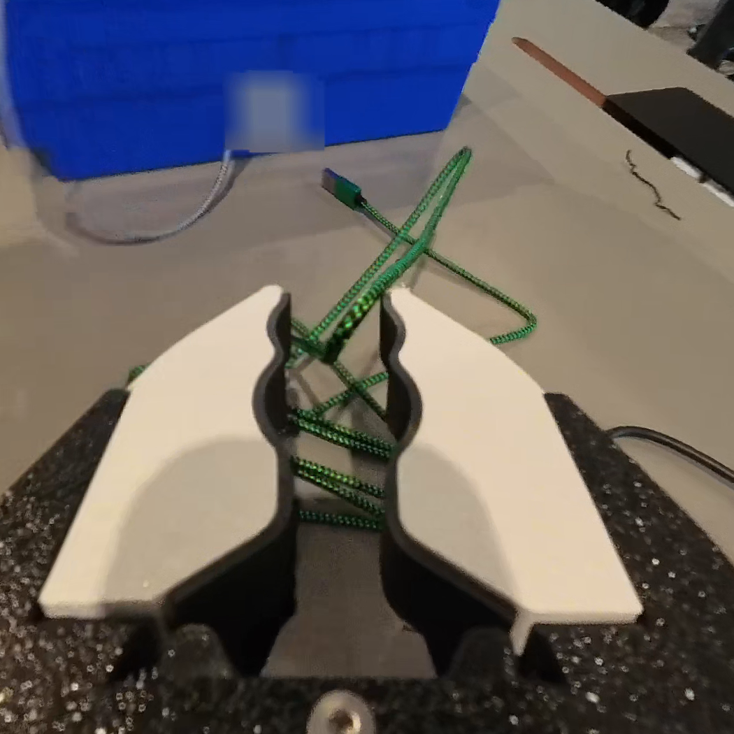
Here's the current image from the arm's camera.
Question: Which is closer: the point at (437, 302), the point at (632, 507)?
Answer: the point at (632, 507)

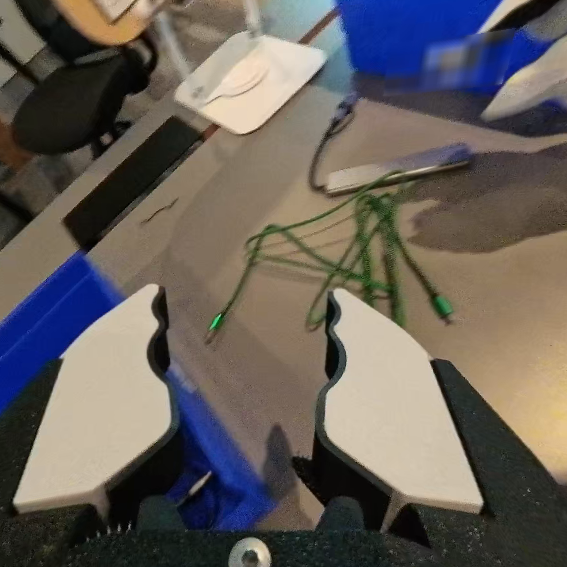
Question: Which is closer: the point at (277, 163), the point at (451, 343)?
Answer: the point at (451, 343)

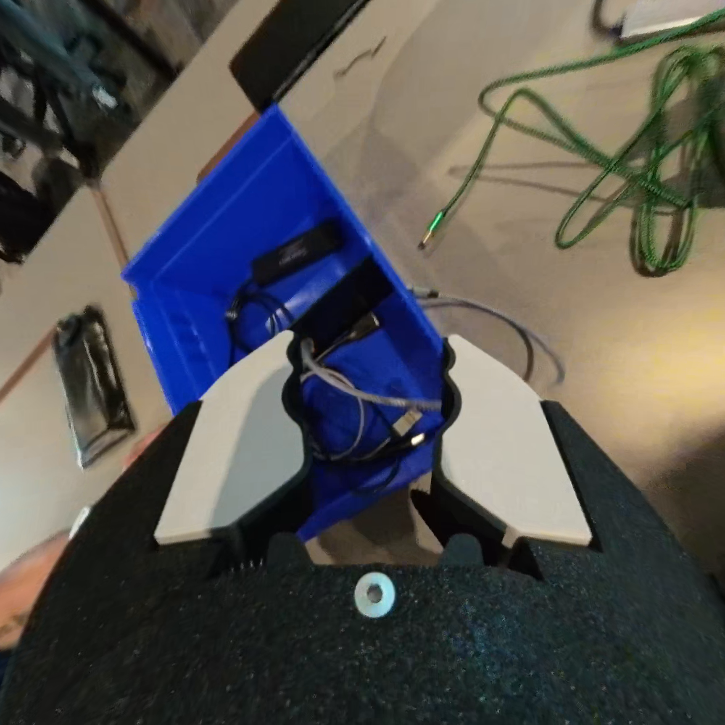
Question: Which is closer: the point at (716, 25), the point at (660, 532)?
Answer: the point at (660, 532)

